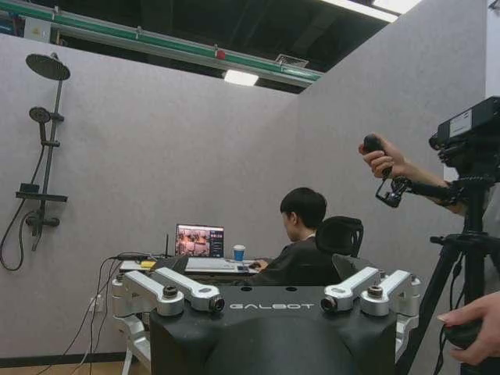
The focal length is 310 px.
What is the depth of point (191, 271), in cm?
184.4
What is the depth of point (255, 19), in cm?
465.6
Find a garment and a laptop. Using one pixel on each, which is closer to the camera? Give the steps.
Garment: at (301, 265), depth ≈ 126.9 cm
Laptop: at (197, 241), depth ≈ 218.2 cm
Depths: 126.9 < 218.2
Answer: garment
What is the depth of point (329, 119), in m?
2.170
